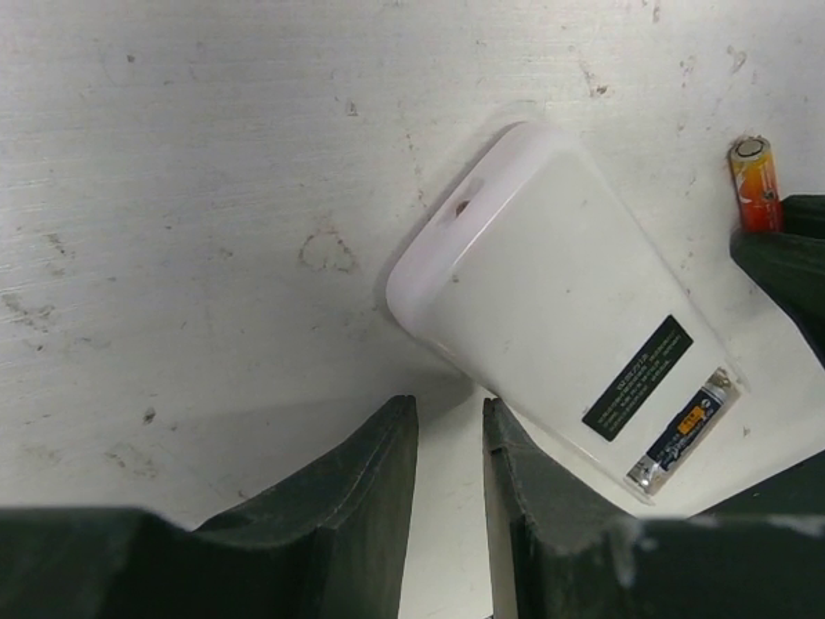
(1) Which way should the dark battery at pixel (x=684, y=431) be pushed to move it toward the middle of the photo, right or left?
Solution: left
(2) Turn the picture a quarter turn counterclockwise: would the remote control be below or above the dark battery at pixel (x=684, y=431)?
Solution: below
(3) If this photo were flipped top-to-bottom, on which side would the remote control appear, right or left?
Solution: right
